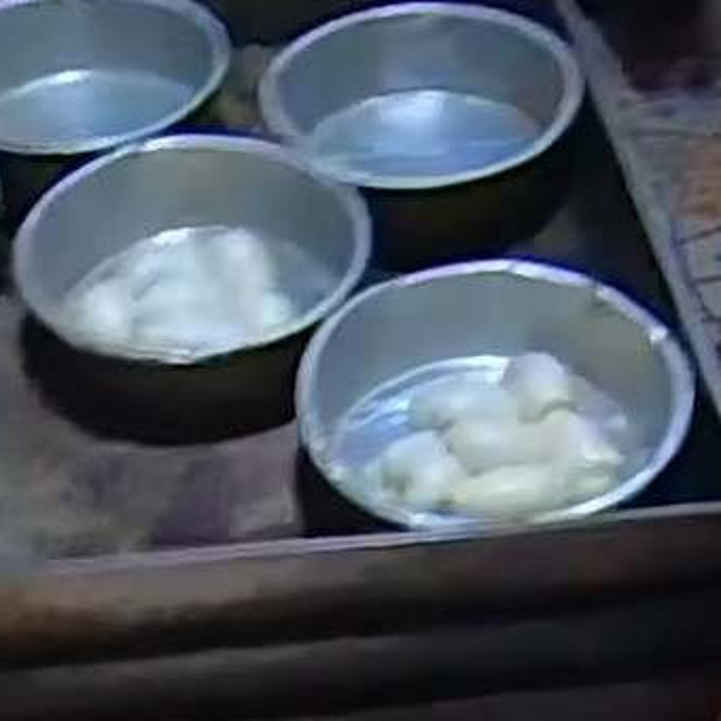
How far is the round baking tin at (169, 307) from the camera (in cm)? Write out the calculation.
Opposite edges: (10, 265), (369, 265)
Physical span ≈ 16.3 cm
Apparent span = 369 - 10 = 359 px
Focal length ≈ 1390 px
Distance = focal length · physical span / apparent span = 1390 · 16.3 / 359 = 63.1 cm
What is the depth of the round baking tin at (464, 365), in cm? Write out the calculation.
Opposite edges: (294, 415), (692, 370)
Physical span ≈ 16.3 cm
Apparent span = √((692 - 294)² + (415 - 370)²) = 401 px
Distance = focal length · physical span / apparent span = 1390 · 16.3 / 401 = 56.5 cm
